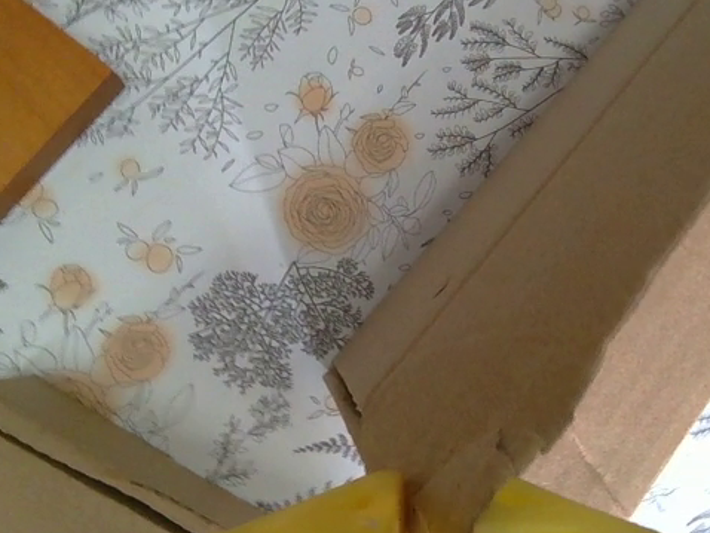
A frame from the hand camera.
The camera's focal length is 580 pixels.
Q: how much further does the gripper need to advance to be level with the wooden board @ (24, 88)
A: 17.8 cm.
Q: Sideways move to line up with the wooden board, please.
A: 16.8 cm to the left.
Q: how far from the brown cardboard box @ (64, 508) are the gripper tips right now
A: 17.1 cm.
Q: To point my fingers straight at the wooden board, up or down in my image?
A: Up.
